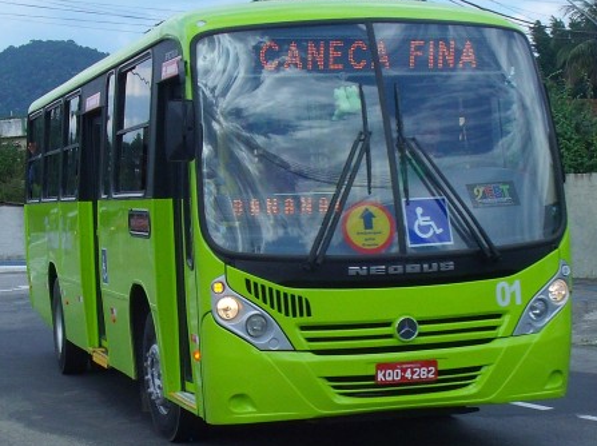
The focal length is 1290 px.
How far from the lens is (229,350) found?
8032 millimetres

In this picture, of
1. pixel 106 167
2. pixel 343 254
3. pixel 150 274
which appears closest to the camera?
pixel 343 254

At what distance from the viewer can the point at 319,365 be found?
26.2 feet

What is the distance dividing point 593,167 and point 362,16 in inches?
798

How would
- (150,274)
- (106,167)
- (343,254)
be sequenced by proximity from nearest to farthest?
(343,254)
(150,274)
(106,167)

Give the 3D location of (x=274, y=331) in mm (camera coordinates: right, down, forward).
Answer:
(-149, 674, 8028)

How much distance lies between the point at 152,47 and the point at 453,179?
2789 mm

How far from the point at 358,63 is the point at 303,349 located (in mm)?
1954

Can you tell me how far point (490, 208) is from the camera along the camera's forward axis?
844 centimetres

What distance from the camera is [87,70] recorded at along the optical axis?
13217mm

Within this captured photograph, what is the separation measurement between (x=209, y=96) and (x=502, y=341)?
2.49 meters

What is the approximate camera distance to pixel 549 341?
8.53 meters

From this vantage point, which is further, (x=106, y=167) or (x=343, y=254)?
(x=106, y=167)

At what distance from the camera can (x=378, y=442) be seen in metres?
9.62

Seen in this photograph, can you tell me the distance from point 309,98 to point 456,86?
1.03 m

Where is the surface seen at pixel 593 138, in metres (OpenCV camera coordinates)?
(6.49, -1.86, 28.37)

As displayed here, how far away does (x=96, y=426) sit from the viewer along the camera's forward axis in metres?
11.0

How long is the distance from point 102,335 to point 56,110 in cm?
342

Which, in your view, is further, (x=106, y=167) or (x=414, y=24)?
(x=106, y=167)

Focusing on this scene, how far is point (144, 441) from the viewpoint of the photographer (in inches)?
396

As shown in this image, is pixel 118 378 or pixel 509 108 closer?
pixel 509 108

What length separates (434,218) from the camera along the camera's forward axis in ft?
27.1

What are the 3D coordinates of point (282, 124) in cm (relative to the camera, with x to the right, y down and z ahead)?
(-10, -64, 841)
